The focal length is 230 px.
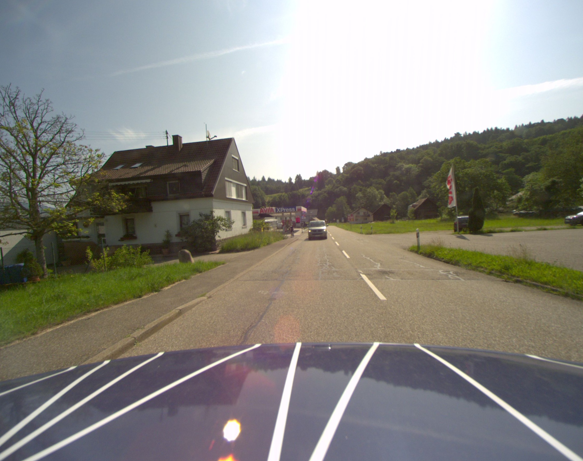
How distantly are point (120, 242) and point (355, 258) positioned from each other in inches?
787

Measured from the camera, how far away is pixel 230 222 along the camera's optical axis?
21.6m

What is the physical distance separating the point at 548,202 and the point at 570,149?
367 inches

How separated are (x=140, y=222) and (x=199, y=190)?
5969mm

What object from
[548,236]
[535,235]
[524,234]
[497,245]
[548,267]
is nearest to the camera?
[548,267]

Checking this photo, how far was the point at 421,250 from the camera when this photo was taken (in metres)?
11.5

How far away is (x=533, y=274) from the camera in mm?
5778

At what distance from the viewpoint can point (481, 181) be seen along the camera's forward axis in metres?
50.7

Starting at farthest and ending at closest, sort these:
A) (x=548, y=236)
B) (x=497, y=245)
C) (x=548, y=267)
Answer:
(x=548, y=236)
(x=497, y=245)
(x=548, y=267)

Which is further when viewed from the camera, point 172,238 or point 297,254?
point 172,238

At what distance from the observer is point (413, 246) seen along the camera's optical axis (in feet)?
48.3

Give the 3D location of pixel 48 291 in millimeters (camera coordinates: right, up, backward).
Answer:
(-8004, -1992, -7875)

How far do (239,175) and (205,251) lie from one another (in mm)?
8876

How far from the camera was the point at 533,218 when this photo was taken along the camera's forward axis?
3568 centimetres

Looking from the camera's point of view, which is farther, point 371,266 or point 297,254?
point 297,254

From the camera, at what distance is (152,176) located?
61.6ft

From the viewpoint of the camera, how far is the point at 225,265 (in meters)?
9.73

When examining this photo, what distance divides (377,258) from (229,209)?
14.7 m

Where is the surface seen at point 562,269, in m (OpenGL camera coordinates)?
(7.14, -1.02, -5.82)

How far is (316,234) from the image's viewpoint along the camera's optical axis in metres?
23.7

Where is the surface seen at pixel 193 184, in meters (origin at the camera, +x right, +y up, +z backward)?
(-7.82, 3.65, -18.55)

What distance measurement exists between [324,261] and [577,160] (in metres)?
53.9

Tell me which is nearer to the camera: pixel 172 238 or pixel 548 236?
pixel 548 236
